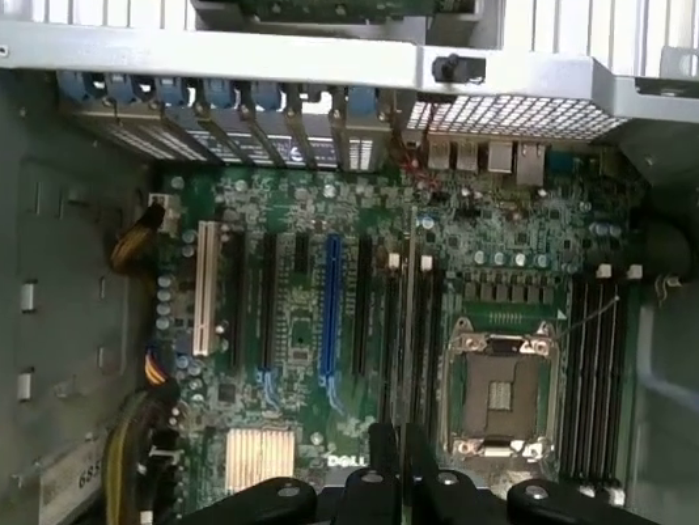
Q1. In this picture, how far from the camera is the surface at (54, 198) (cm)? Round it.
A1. Estimated at 24 cm.

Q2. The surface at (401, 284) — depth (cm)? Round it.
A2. It's about 34 cm away.

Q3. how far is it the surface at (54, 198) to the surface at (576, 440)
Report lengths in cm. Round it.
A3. About 34 cm, straight-line.

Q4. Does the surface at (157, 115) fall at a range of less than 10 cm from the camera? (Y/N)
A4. N

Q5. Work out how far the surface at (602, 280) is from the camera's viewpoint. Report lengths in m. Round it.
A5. Looks like 0.33 m.

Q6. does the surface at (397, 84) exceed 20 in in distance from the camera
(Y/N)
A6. N

